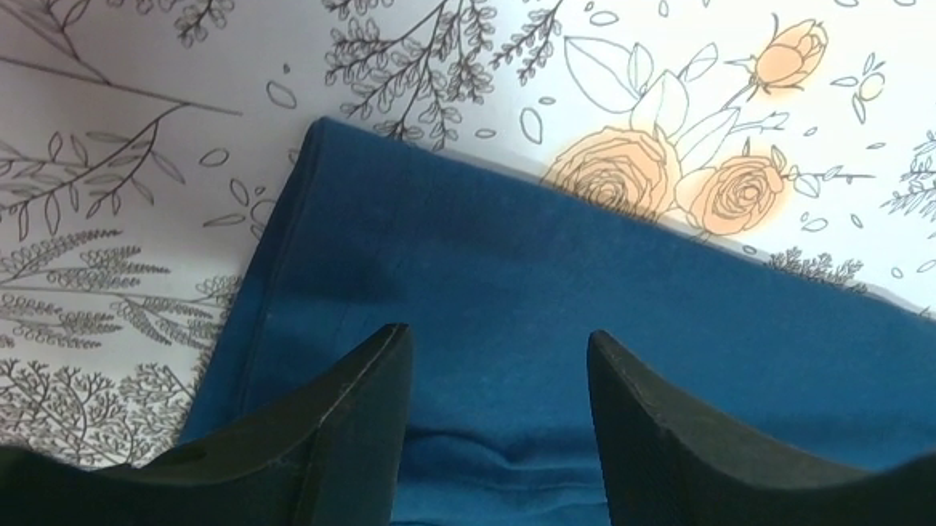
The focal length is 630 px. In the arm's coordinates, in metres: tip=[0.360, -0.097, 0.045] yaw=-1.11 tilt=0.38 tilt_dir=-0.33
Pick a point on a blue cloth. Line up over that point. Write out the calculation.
Blue cloth: at (500, 267)
Spot straight below the gripper: (467, 274)
Error right in the image ≈ 0.009 m
Error up in the image ≈ 0.001 m
Image right, in the arm's axes = (cos(yaw), sin(yaw)) = (cos(-1.11), sin(-1.11)) = (0.445, -0.896)
Image up, in the arm's axes = (-sin(yaw), cos(yaw)) = (0.896, 0.445)
Move = error right × image right + error up × image up = 0.009 × (0.445, -0.896) + 0.001 × (0.896, 0.445) = (0.005, -0.008) m
Target = tip + move = (0.360, -0.097) + (0.005, -0.008) = (0.365, -0.105) m
Distance to move = √(0.005² + (-0.008)²) = 0.009 m
Lined up before the move (within 0.02 m)? 0.009 < 0.02, so yes
